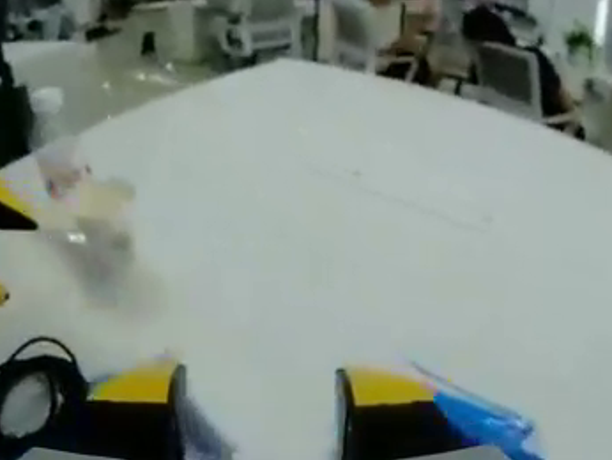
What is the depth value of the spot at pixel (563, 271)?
About 391 mm
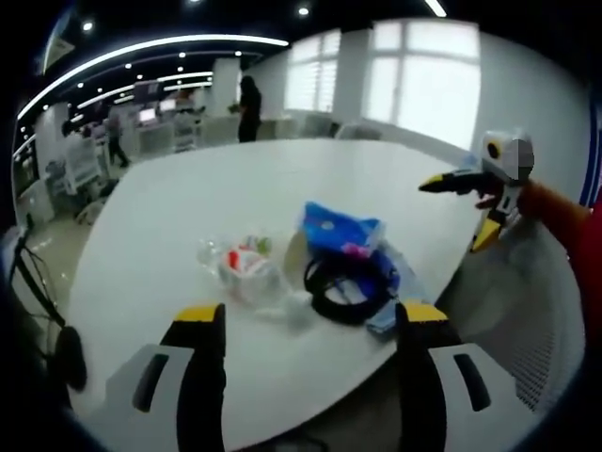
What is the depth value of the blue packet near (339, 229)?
About 316 mm
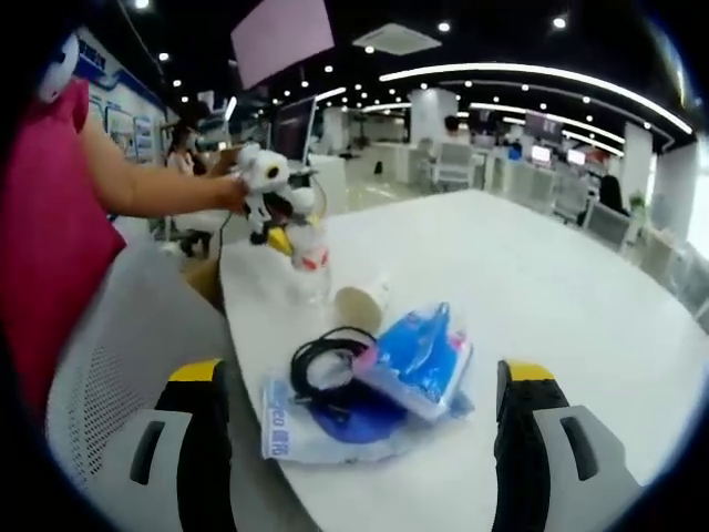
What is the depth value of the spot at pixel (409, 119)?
About 4584 mm
